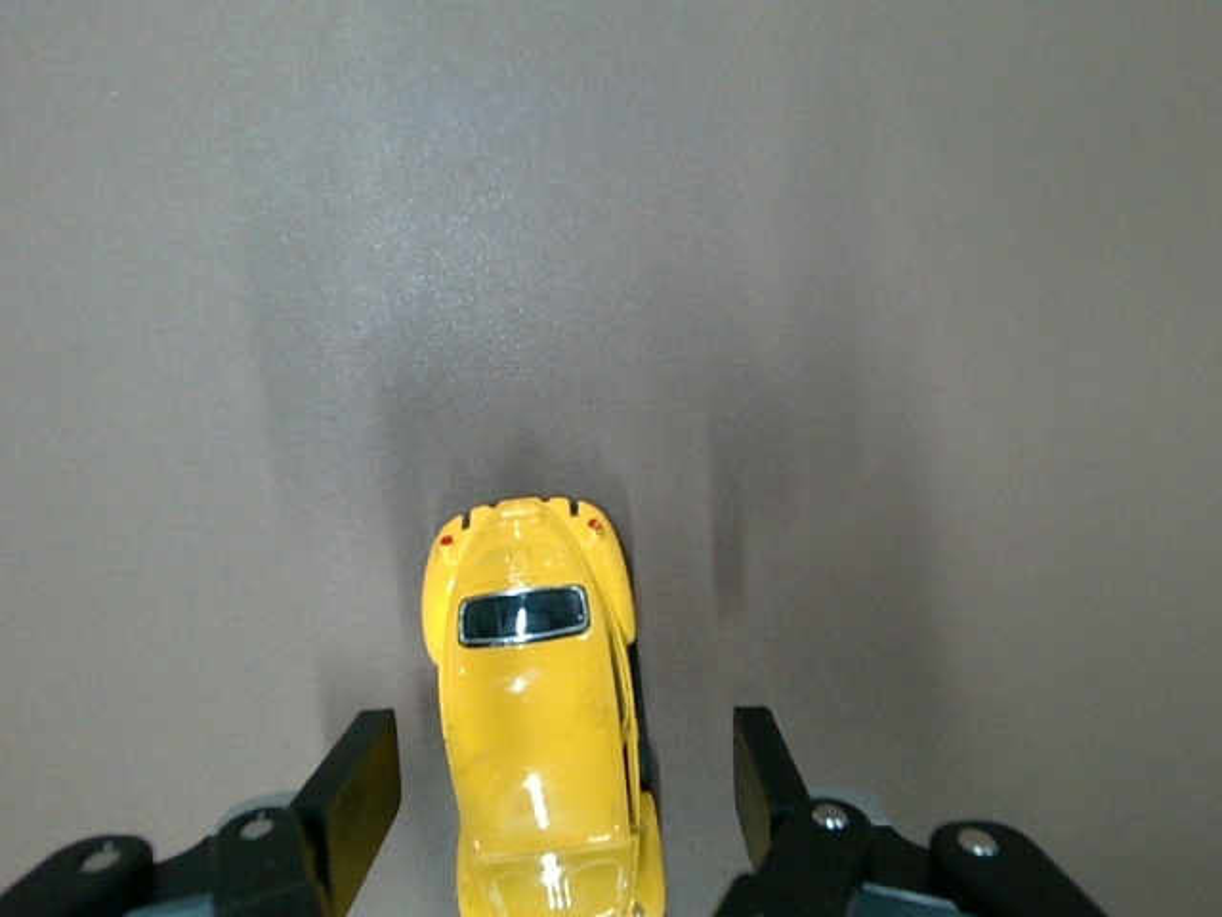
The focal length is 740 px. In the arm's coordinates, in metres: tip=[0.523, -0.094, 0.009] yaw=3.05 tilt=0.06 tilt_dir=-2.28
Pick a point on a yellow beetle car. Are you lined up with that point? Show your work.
Yellow beetle car: at (545, 726)
Spot straight below the gripper: (567, 730)
Error right in the image ≈ -0.005 m
Error up in the image ≈ 0.006 m
Image right, in the arm's axes = (cos(yaw), sin(yaw)) = (cos(3.05), sin(3.05)) = (-0.996, 0.091)
Image up, in the arm's axes = (-sin(yaw), cos(yaw)) = (-0.091, -0.996)
Move = error right × image right + error up × image up = -0.005 × (-0.996, 0.091) + 0.006 × (-0.091, -0.996) = (0.004, -0.006) m
Goal = tip + move = (0.523, -0.094) + (0.004, -0.006) = (0.527, -0.100) m
Length of the move = √(0.004² + (-0.006)²) = 0.007 m
Lined up (within 0.02 m)? 0.007 < 0.02, so yes
